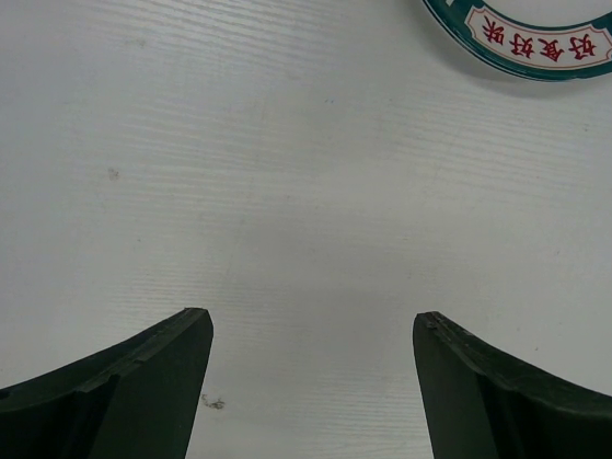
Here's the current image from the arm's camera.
Left or right of the gripper: the teal-rimmed plate @ [539, 46]? -> Right.
how far till the fingertips are even with the teal-rimmed plate @ [539, 46]
Report lengths in mm. -> 154 millimetres.
